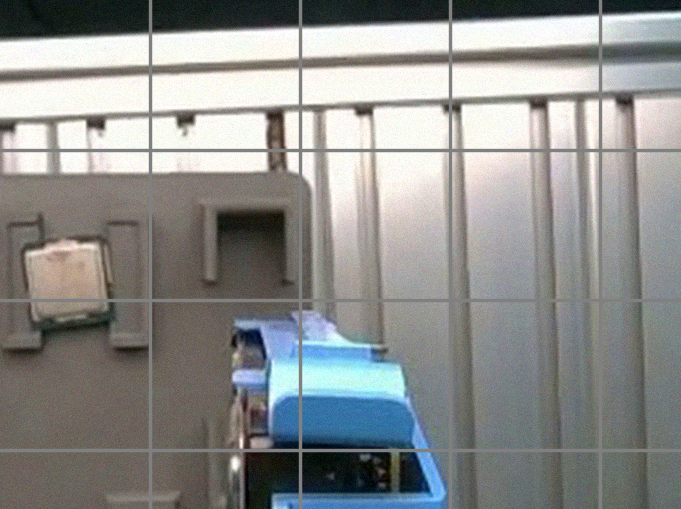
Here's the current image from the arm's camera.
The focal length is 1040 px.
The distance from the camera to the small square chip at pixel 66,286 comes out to 44.1 centimetres.
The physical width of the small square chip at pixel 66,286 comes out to 3.4 centimetres.
